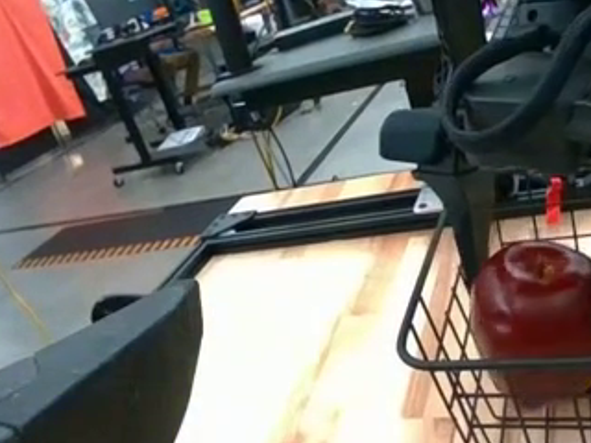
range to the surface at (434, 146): 308 mm
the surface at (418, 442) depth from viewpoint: 407 mm
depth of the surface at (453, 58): 538 mm
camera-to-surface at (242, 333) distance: 606 mm
